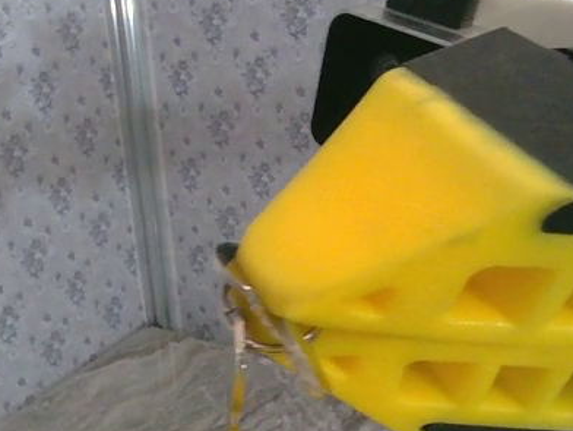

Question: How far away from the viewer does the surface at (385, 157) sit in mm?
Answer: ~80 millimetres

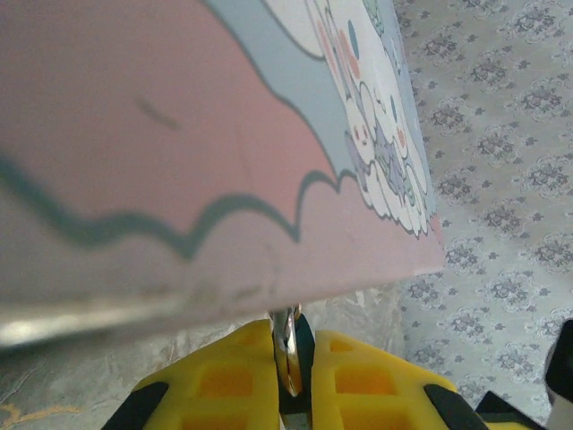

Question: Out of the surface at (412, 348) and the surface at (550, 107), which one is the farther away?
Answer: the surface at (412, 348)

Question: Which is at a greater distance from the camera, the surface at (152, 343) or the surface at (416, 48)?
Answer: the surface at (416, 48)

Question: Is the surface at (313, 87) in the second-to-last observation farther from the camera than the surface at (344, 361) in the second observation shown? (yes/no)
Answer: yes

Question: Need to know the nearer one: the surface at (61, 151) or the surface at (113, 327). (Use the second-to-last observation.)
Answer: the surface at (61, 151)

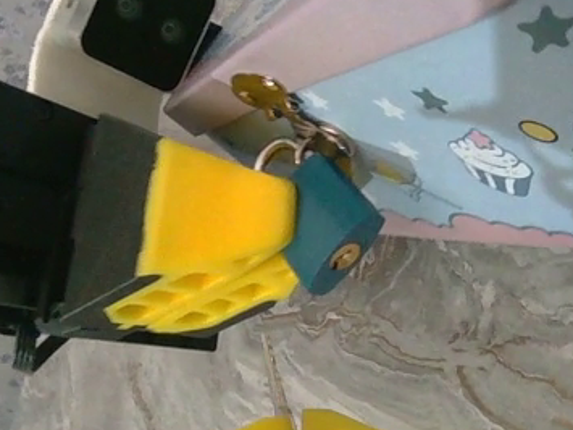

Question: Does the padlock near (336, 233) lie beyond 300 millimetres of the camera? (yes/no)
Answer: no

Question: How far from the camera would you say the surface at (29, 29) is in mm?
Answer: ~836 millimetres

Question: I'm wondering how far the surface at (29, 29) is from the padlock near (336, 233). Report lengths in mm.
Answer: ~819 millimetres

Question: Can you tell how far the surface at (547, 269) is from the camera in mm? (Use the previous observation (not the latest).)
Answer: ~532 millimetres

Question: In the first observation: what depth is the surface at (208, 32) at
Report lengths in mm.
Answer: ~735 millimetres

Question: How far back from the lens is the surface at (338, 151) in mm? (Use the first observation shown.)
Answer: ~84 millimetres

